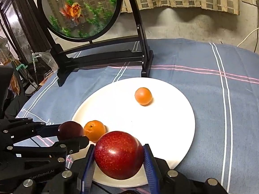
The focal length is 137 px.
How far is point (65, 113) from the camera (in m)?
0.371
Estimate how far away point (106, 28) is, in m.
0.341
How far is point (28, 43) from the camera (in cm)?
115.3
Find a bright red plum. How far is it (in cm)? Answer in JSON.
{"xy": [119, 153], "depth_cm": 9.6}
